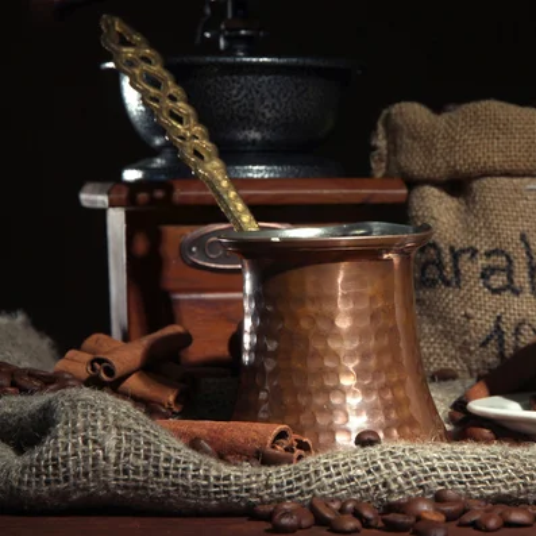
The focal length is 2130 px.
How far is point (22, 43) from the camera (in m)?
1.374
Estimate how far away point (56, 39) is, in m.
1.373
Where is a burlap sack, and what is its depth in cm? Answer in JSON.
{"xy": [504, 212], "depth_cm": 105.6}
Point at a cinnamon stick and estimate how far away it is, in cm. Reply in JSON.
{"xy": [228, 435], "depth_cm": 83.3}
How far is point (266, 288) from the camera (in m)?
0.853
